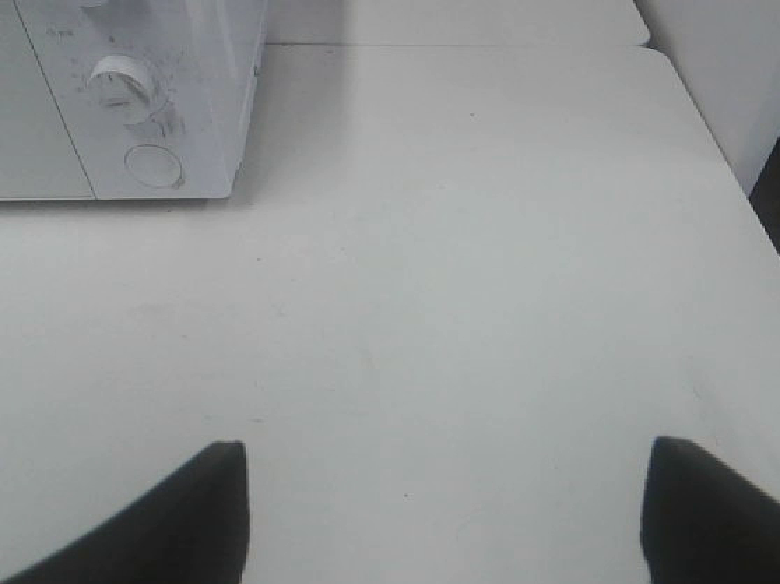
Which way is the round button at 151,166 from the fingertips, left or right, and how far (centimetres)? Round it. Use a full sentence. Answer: Seen from the wrist camera, the round button at 151,166 is offset from the fingertips by 19 cm to the left.
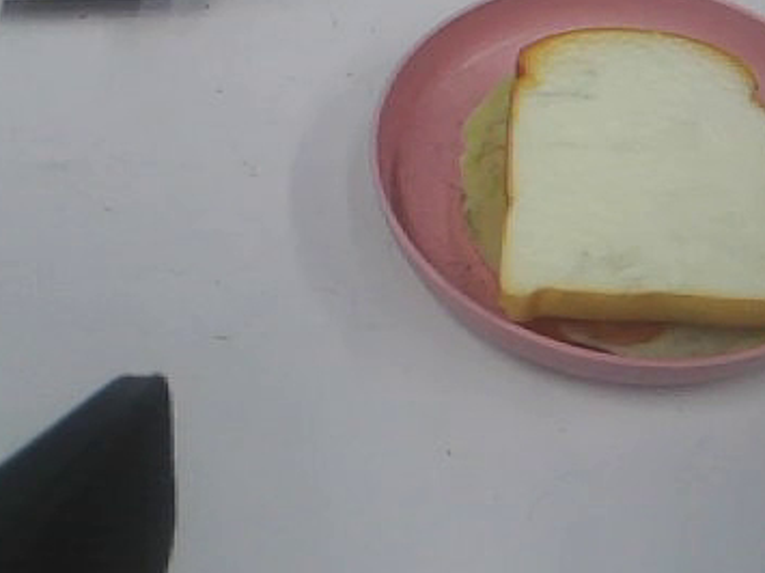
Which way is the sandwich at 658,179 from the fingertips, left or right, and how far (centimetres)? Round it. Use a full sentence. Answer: Seen from the wrist camera, the sandwich at 658,179 is offset from the fingertips by 7 cm to the right.
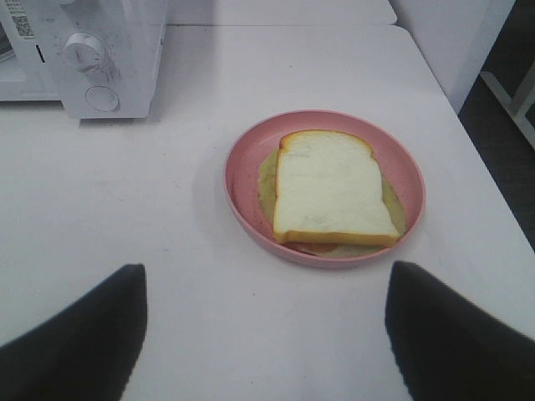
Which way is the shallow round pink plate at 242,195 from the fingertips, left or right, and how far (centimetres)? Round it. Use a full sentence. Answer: Seen from the wrist camera, the shallow round pink plate at 242,195 is offset from the fingertips by 2 cm to the left.
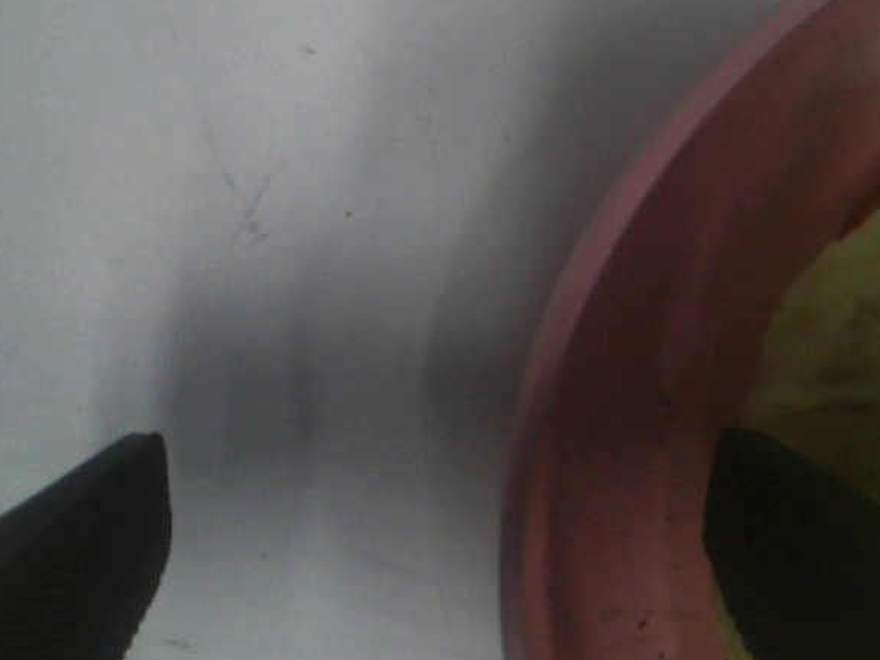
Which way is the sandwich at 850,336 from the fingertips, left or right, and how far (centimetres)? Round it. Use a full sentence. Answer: Seen from the wrist camera, the sandwich at 850,336 is offset from the fingertips by 6 cm to the right.
